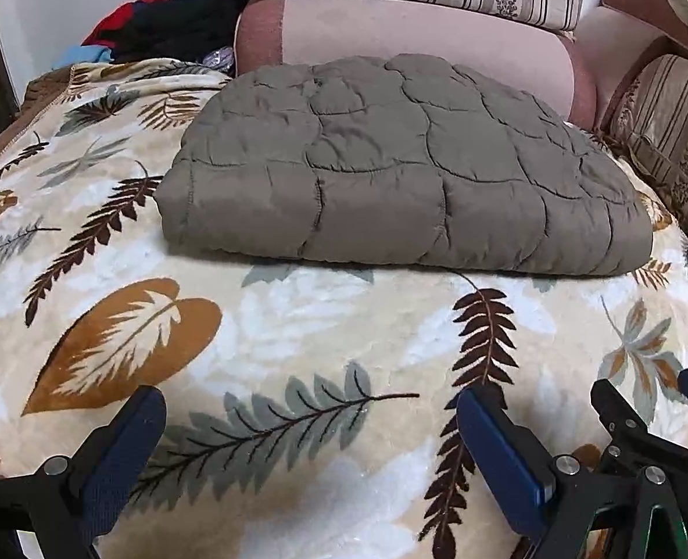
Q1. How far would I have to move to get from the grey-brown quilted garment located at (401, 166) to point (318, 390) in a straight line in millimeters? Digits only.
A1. 172

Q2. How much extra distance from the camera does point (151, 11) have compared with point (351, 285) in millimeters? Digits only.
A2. 281

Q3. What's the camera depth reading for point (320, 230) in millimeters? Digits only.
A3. 264

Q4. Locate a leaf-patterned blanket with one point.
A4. (285, 339)

